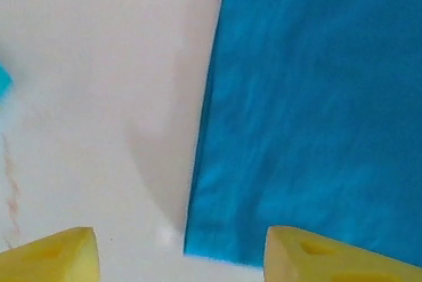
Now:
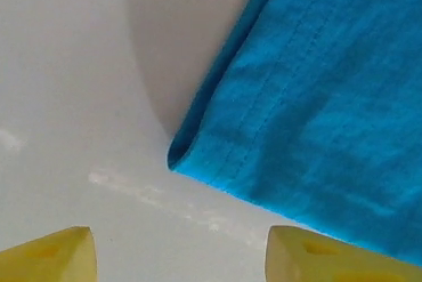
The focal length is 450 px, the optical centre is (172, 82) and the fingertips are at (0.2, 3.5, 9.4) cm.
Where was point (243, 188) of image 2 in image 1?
[233, 256]
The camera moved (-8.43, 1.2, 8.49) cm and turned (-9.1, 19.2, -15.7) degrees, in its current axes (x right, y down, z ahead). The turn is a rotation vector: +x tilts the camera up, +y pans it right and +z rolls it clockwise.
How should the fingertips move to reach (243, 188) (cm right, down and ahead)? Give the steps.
Same point in image 1: (233, 256)
Lens distortion: small
With the camera's turn undone = (233, 256) rotated by (9.1, -19.2, 15.7) degrees = (44, 171)
Parallax in x = 44 - 243 = -199 px
Pixels from centre = 44 - 172 = -128 px
Depth = (focal length · move right - pixels from centre · move ahead) / parallax = (450 · (-8.43) - (-128) · 8.49) / (-199) = (-3793.5 - (-1086.72)) / (-199) = -2706.78 / (-199) = 13.6 cm
Right of the camera = (x - centre x) · depth / focal length = (243 - 172) · 13.6 / 450 = 2.1 cm
Down from the camera = (y - centre y) · depth / focal length = (188 - 82) · 13.6 / 450 = 3.2 cm
From the fingertips = (right, down, depth) - fingertips = (2.1, 3.2, 13.6) - (0.2, 3.5, 9.4) = (1.9, -0.3, 4.2) cm
Between the fingers? no
